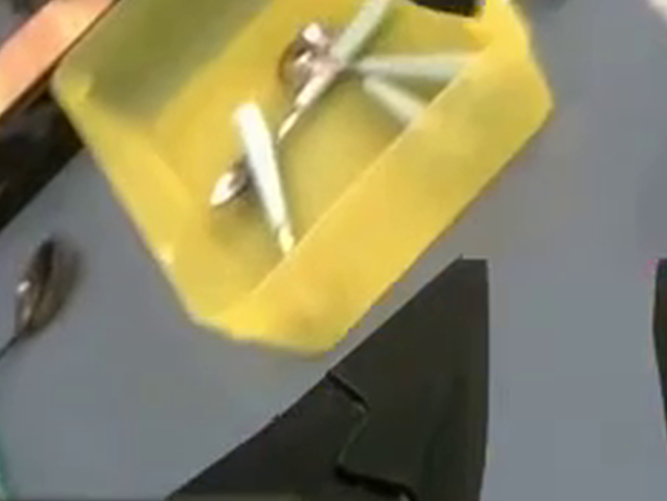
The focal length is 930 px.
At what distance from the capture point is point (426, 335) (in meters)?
0.084

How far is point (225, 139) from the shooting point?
21.68 inches

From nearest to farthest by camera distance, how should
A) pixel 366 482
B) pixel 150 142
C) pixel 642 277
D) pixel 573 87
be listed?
pixel 366 482 → pixel 642 277 → pixel 573 87 → pixel 150 142

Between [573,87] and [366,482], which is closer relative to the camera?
[366,482]

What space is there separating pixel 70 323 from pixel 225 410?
14.3 cm

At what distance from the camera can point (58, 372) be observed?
0.555 metres

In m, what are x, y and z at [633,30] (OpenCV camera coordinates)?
(0.141, -0.103, 0.418)

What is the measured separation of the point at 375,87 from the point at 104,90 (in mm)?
178

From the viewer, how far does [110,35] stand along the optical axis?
572 mm

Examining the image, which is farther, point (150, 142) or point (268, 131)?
point (150, 142)

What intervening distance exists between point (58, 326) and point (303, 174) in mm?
177

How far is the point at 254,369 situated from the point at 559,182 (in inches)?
6.73

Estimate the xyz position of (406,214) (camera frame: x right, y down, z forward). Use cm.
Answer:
(3.3, -1.6, 40.9)

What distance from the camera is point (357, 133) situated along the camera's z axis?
489mm

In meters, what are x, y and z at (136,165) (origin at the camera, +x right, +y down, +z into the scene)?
(-0.103, -0.047, 0.528)

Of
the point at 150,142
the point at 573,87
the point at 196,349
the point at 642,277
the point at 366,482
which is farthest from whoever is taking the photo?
the point at 150,142

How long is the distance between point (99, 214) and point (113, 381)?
122 mm

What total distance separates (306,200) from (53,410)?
0.179 meters

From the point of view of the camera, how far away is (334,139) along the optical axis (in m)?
0.498

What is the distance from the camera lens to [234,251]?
50.4 centimetres

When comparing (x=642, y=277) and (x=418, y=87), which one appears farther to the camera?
(x=418, y=87)

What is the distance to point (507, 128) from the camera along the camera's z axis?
0.408 meters

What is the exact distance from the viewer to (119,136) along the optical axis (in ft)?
1.805
